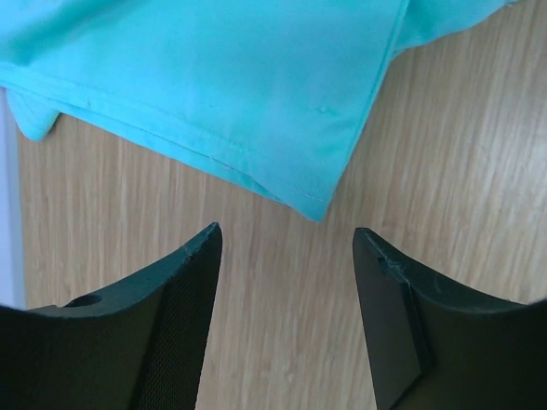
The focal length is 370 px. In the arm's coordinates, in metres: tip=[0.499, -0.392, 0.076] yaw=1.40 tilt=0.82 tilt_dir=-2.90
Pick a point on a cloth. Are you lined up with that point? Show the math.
Cloth: at (238, 70)
Going straight down, the gripper lands at: (312, 220)
Gap right in the picture ~ -0.053 m
Gap up in the picture ~ 0.076 m
Picture right, in the arm's axes = (cos(yaw), sin(yaw)) = (cos(1.40), sin(1.40)) = (0.170, 0.985)
Picture up, in the arm's axes = (-sin(yaw), cos(yaw)) = (-0.985, 0.170)
Move = gap right * picture right + gap up * picture up = -0.053 * (0.170, 0.985) + 0.076 * (-0.985, 0.170) = (-0.084, -0.039) m
Target = tip + move = (0.499, -0.392) + (-0.084, -0.039) = (0.415, -0.431) m
Length of the move = sqrt((-0.084)**2 + (-0.039)**2) = 0.093 m
Lined up (within 0.02 m)? 0.093 >= 0.02, so no
